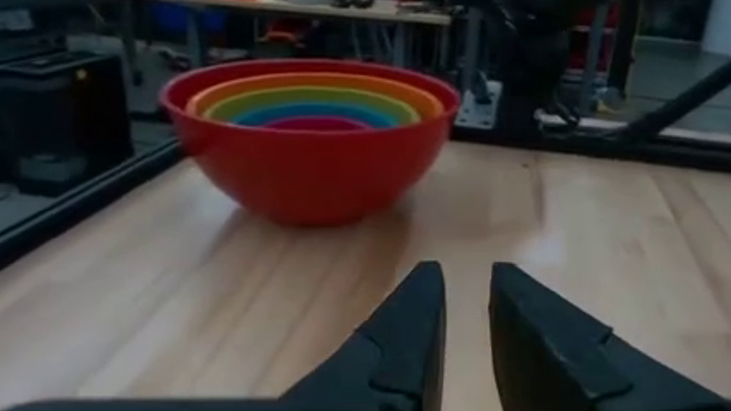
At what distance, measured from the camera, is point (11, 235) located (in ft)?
1.452

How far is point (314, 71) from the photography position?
1.979ft

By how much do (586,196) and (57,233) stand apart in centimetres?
49.6

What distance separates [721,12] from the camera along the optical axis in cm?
429.7

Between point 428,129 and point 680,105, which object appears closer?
point 428,129

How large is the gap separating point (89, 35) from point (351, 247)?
13.418 ft

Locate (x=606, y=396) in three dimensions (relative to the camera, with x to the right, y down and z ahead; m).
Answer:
(0.026, 0.020, 0.057)

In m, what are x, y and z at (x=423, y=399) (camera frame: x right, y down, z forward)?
(0.007, 0.021, 0.061)

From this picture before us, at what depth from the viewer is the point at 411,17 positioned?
8.556 feet

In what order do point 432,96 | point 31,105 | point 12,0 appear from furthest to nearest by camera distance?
1. point 12,0
2. point 31,105
3. point 432,96

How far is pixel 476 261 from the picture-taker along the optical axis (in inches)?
17.73

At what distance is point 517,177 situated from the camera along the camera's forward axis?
0.616m

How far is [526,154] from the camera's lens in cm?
68.3

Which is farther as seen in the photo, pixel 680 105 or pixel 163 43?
pixel 163 43

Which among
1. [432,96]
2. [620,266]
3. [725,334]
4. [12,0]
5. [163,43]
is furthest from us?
[163,43]

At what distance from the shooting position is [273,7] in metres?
2.725

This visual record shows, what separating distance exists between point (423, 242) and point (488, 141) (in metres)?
0.291

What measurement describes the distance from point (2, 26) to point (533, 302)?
4158 millimetres

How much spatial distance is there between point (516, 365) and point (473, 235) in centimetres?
41.2

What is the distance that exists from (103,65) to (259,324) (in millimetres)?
2578

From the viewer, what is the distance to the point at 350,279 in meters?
0.423

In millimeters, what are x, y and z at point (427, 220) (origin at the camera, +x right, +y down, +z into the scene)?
(59, 14, 518)
